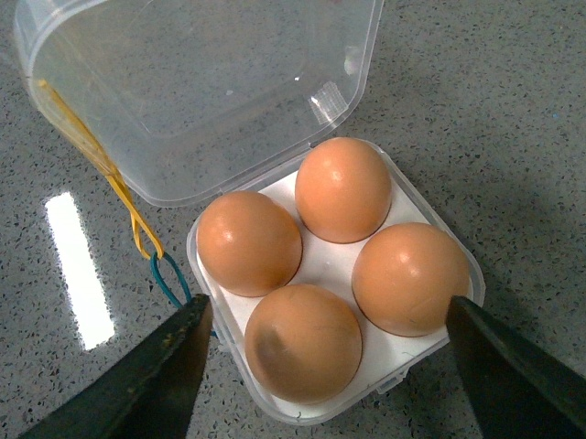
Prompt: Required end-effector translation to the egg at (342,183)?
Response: 0.011 meters right, 0.012 meters up and 0.055 meters forward.

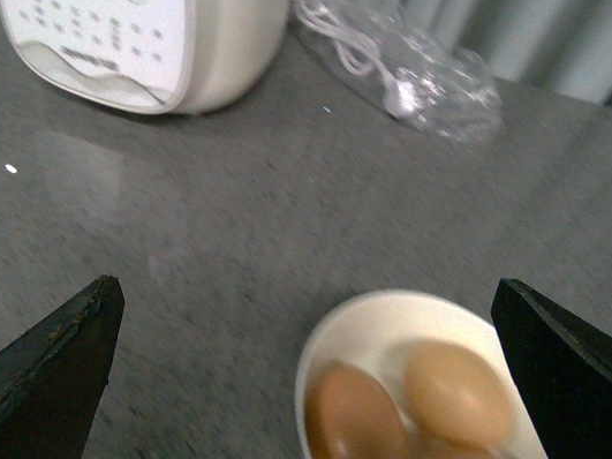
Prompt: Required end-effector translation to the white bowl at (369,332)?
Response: 0.045 meters right, 0.103 meters down and 0.083 meters forward.

